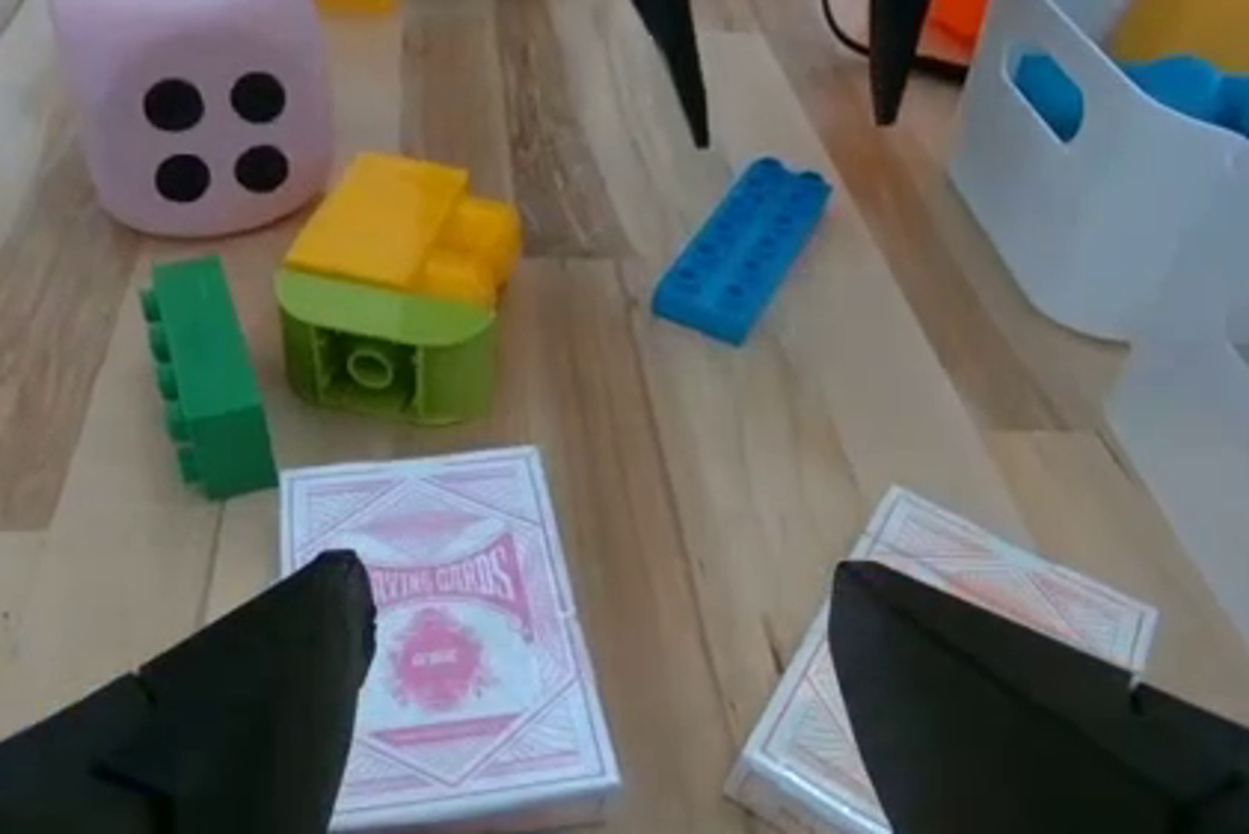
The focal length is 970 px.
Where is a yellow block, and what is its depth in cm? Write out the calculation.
Location: (401, 232)
Edge pixels: (321, 207), (518, 249)
Apparent span = sqrt((518 - 321)^2 + (249 - 207)^2) = 201 px
True span ≈ 6.2 cm
Distance from the camera = focal length * true span / apparent span = 970 * 6.2 / 201 = 29.9 cm
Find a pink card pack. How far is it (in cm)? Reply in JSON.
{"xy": [482, 734], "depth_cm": 19.6}
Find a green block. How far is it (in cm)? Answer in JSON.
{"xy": [197, 342], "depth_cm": 25.2}
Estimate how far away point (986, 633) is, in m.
0.084
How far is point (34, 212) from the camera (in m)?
0.338
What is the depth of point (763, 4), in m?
0.494
